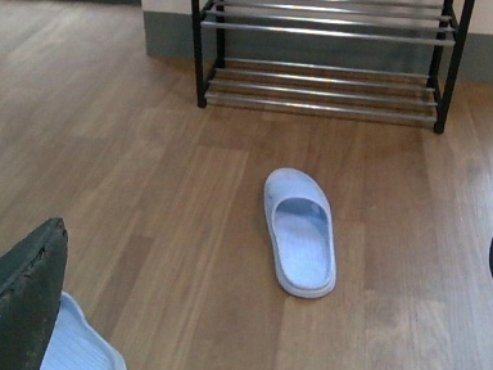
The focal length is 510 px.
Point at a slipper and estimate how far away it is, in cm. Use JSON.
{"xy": [301, 233], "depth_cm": 80.5}
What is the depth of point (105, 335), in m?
0.685
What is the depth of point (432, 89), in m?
1.224
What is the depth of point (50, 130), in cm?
108.1
